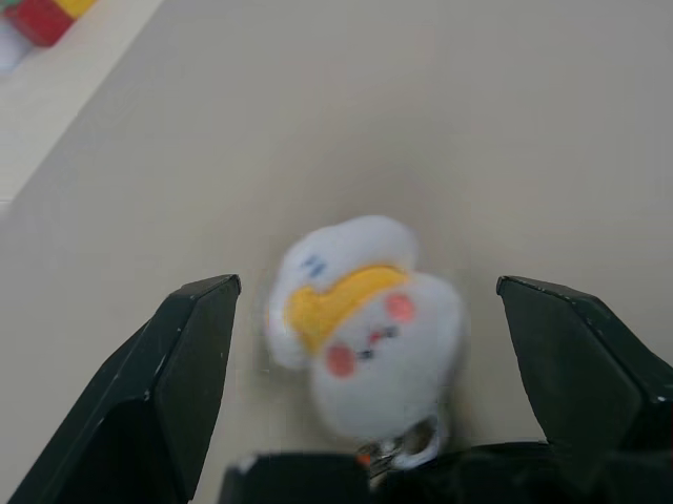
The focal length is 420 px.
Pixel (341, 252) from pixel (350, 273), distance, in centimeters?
Close to 0.7 cm.
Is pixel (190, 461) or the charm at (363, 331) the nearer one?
It's pixel (190, 461).
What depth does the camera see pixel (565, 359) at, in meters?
Approximately 0.075 m.
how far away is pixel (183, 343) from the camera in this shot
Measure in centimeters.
Looks like 6.7 cm.
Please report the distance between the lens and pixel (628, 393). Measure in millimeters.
Depth: 60 mm.
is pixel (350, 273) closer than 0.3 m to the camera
Yep.
